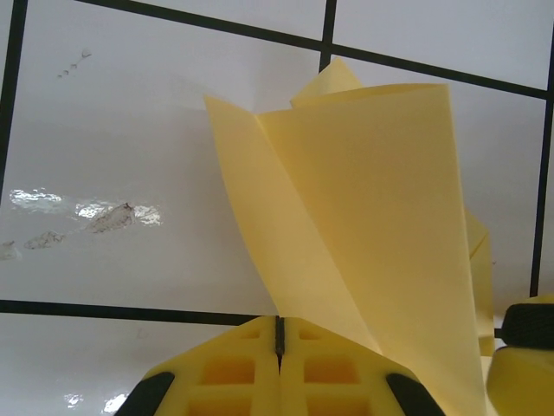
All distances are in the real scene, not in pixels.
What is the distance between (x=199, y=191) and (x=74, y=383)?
0.239 feet

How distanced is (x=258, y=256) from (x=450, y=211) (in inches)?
3.05

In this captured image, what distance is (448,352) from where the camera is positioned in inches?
5.23

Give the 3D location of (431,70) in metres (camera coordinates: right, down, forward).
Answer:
(0.061, -0.054, 0.132)

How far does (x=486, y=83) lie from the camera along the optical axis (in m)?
0.137

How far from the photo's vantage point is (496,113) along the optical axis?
13.8 cm

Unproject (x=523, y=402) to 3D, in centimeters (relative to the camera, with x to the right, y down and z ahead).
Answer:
(6.2, 4.8, 8.4)

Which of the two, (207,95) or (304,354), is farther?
(207,95)

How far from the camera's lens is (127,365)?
4.35 inches

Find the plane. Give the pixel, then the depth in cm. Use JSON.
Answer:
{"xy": [372, 217], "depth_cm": 12.7}

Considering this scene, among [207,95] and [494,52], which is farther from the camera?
[494,52]

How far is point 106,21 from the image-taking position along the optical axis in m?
0.110

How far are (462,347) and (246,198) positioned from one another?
0.337ft

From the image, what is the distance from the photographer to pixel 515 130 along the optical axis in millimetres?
139

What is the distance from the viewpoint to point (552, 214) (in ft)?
0.468

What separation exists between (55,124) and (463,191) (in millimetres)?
148

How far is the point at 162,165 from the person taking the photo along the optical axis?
0.371 ft

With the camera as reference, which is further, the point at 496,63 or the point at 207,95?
the point at 496,63
